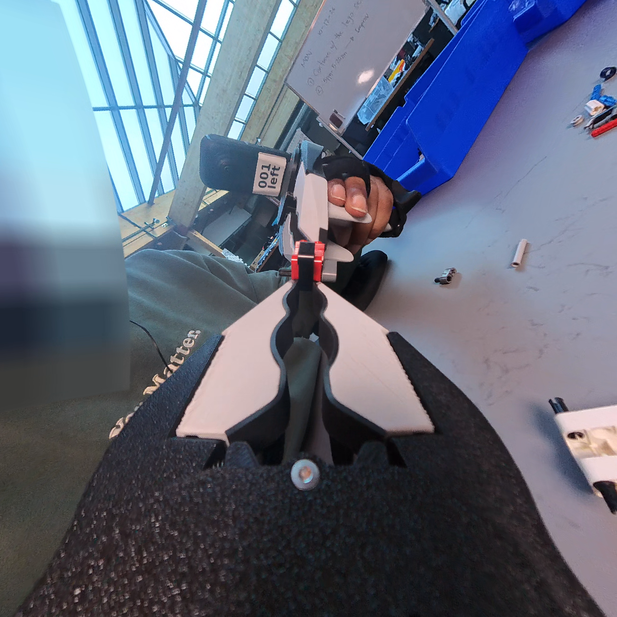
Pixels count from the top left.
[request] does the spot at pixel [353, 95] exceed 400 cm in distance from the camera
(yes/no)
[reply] no
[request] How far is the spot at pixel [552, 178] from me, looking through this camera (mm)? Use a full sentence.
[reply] The spot at pixel [552, 178] has a depth from the camera of 207 mm.
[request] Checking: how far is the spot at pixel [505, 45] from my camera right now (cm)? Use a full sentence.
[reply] The depth of the spot at pixel [505, 45] is 38.4 cm.
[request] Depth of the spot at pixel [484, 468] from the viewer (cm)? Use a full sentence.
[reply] The distance between the lens and the spot at pixel [484, 468] is 5.7 cm.
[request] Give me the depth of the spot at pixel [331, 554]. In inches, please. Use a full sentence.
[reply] The spot at pixel [331, 554] has a depth from the camera of 1.6 in.
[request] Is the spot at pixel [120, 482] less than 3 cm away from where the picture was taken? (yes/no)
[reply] no
